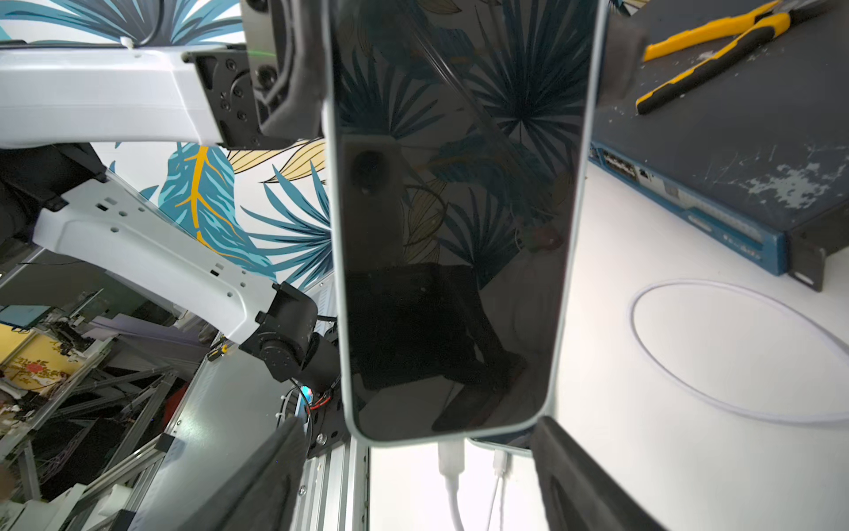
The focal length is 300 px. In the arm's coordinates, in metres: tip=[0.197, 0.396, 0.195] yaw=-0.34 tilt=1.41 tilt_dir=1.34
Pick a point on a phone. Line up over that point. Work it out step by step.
Phone: pixel (455, 230)
Going straight down, the gripper lands at: (431, 442)
Gap right in the picture ≈ 0.036 m
Gap up in the picture ≈ 0.031 m
Picture right, in the arm's axes = (cos(yaw), sin(yaw)) = (cos(-0.34), sin(-0.34)) = (0.943, -0.333)
Picture up, in the arm's axes = (-sin(yaw), cos(yaw)) = (0.333, 0.943)
Move = gap right × picture right + gap up × picture up = 0.036 × (0.943, -0.333) + 0.031 × (0.333, 0.943) = (0.044, 0.017) m
Goal = tip + move = (0.197, 0.396) + (0.044, 0.017) = (0.241, 0.413) m
Distance to move = √(0.044² + 0.017²) = 0.047 m
Lined up to begin with (within 0.02 m)? 0.047 ≥ 0.02, so no
